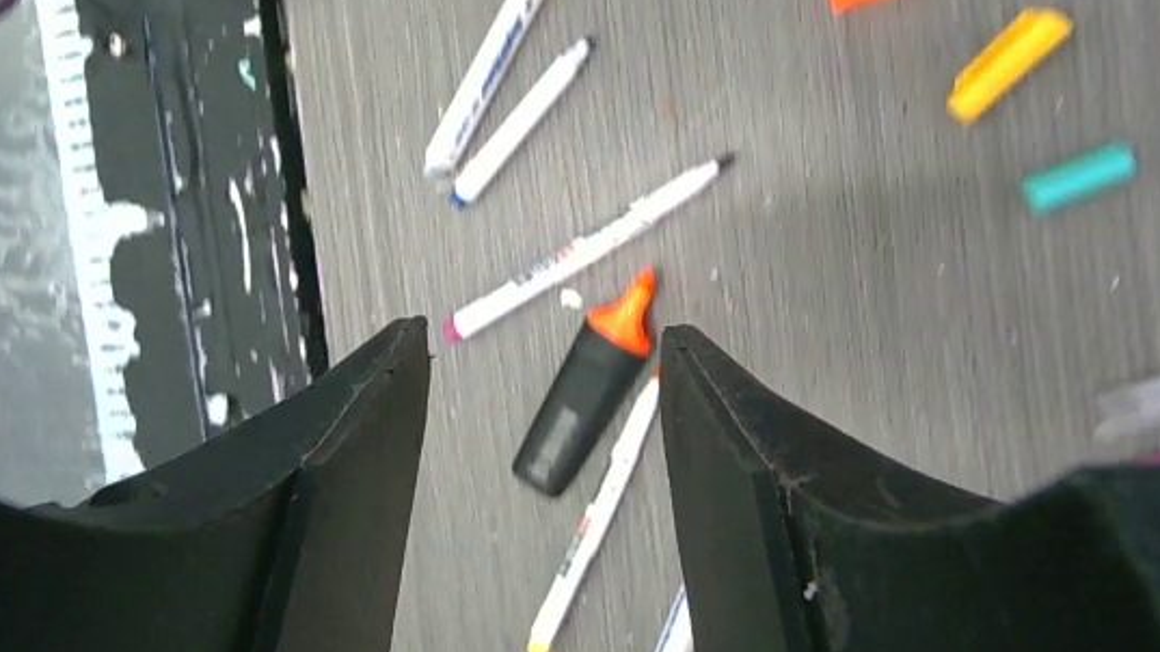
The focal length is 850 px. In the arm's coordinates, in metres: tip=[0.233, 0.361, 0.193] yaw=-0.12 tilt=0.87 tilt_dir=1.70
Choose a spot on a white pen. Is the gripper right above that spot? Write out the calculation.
White pen: pixel (487, 72)
Spot straight below the gripper: (680, 267)
Gap right in the image ≈ -0.075 m
Gap up in the image ≈ 0.076 m
Image right, in the arm's axes = (cos(yaw), sin(yaw)) = (cos(-0.12), sin(-0.12)) = (0.993, -0.120)
Image up, in the arm's axes = (-sin(yaw), cos(yaw)) = (0.120, 0.993)
Move = gap right × image right + gap up × image up = -0.075 × (0.993, -0.120) + 0.076 × (0.120, 0.993) = (-0.065, 0.084) m
New position = tip + move = (0.233, 0.361) + (-0.065, 0.084) = (0.168, 0.445) m
Length of the move = √((-0.065)² + 0.084²) = 0.106 m
Lined up (within 0.02 m)? 0.106 ≥ 0.02, so no
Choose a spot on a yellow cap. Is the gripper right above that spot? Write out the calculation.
Yellow cap: pixel (1029, 39)
Spot straight below the gripper: (680, 267)
Gap right in the image ≈ 0.114 m
Gap up in the image ≈ 0.077 m
Image right, in the arm's axes = (cos(yaw), sin(yaw)) = (cos(-0.12), sin(-0.12)) = (0.993, -0.120)
Image up, in the arm's axes = (-sin(yaw), cos(yaw)) = (0.120, 0.993)
Move = gap right × image right + gap up × image up = 0.114 × (0.993, -0.120) + 0.077 × (0.120, 0.993) = (0.122, 0.063) m
New position = tip + move = (0.233, 0.361) + (0.122, 0.063) = (0.355, 0.424) m
Length of the move = √(0.122² + 0.063²) = 0.137 m
Lined up (within 0.02 m)? 0.137 ≥ 0.02, so no
